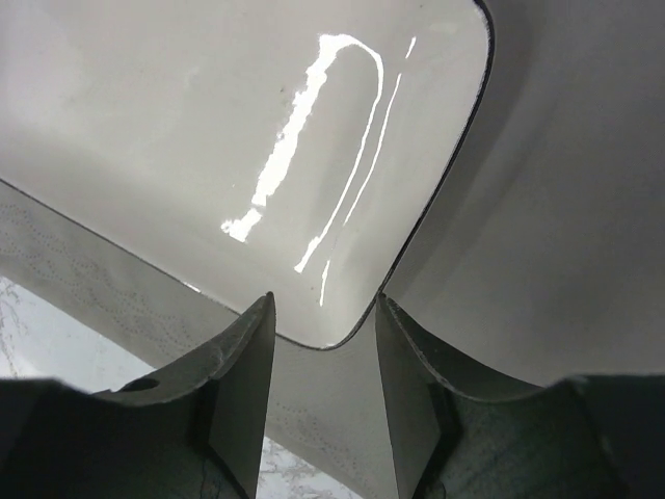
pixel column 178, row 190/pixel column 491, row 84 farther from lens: pixel column 178, row 190
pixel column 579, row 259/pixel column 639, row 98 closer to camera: pixel column 639, row 98
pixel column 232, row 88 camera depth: 17.0 centimetres
